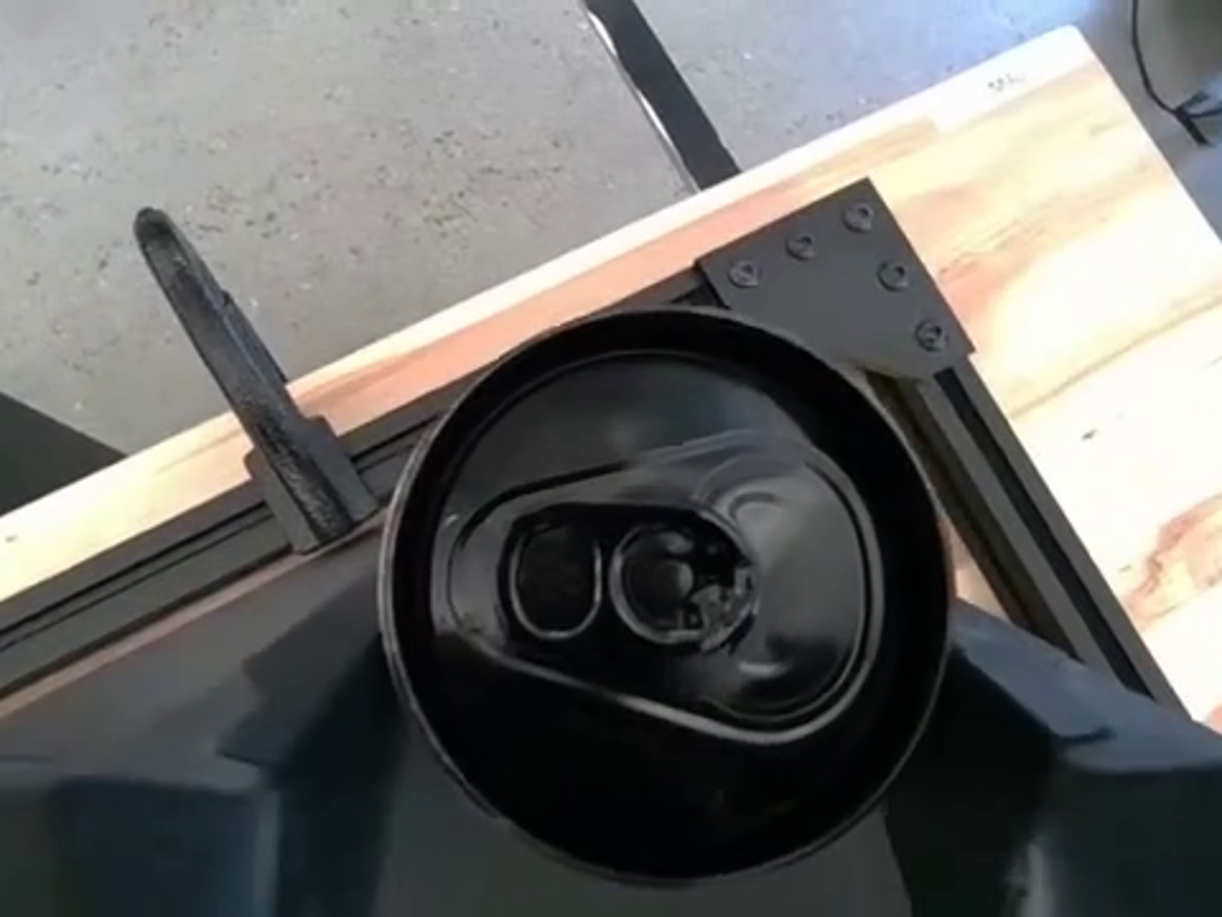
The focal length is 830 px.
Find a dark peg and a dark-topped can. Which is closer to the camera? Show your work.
Dark peg: pixel (230, 345), depth ≈ 19.3 cm
Dark-topped can: pixel (660, 571), depth ≈ 8.3 cm
Depths: 8.3 < 19.3
Closer: dark-topped can
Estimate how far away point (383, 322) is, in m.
1.099
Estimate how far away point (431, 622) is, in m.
0.086
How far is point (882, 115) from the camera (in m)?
0.272
